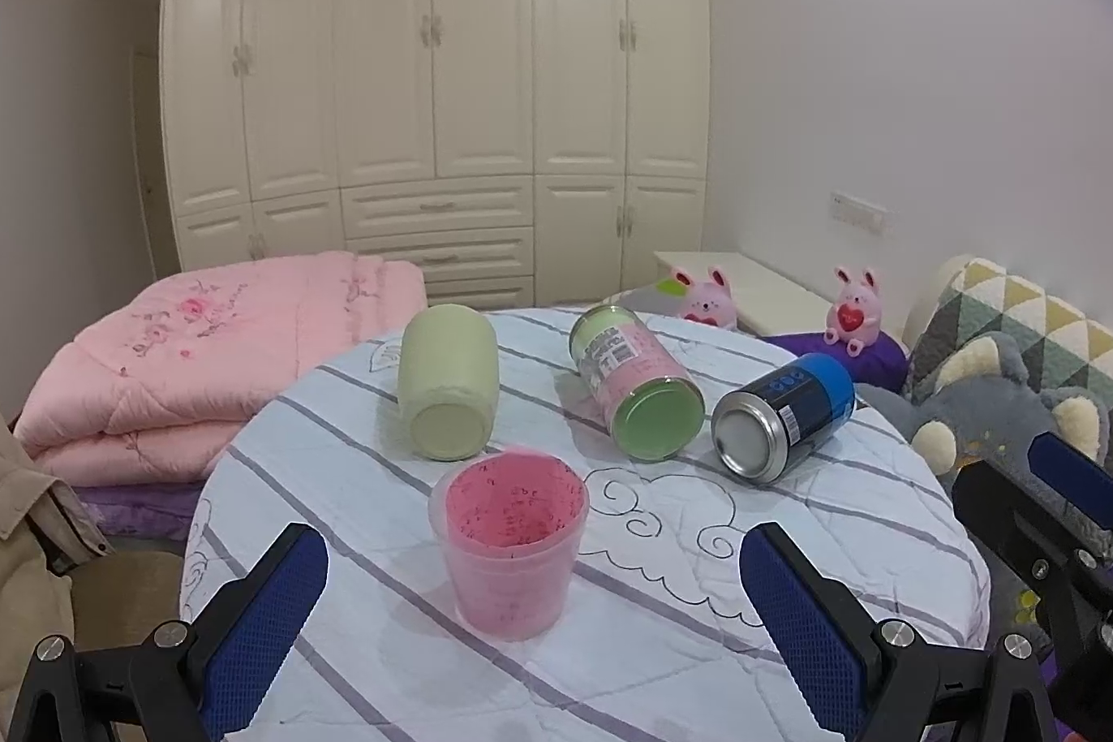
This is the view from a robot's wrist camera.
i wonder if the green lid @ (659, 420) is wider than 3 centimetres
yes
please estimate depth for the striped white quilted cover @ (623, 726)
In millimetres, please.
approximately 168 millimetres
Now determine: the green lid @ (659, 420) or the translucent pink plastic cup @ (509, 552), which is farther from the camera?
the green lid
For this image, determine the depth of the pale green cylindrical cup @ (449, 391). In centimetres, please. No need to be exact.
approximately 31 centimetres
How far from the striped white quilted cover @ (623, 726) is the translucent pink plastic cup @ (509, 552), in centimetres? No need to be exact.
approximately 9 centimetres
